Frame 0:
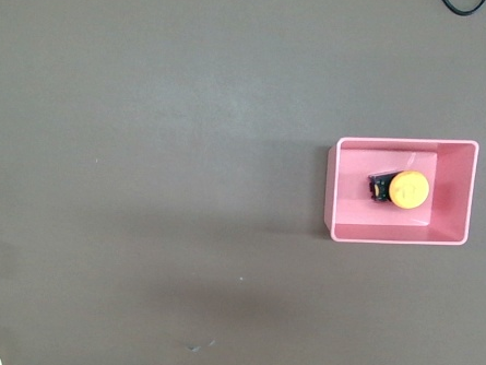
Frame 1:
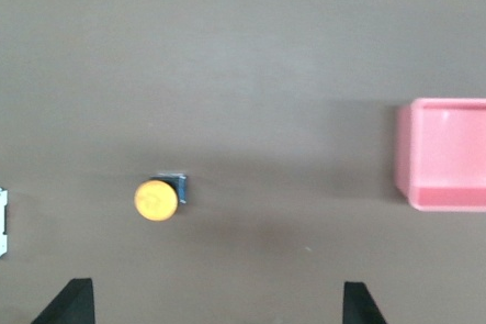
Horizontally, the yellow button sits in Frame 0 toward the right.
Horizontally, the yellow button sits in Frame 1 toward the left.
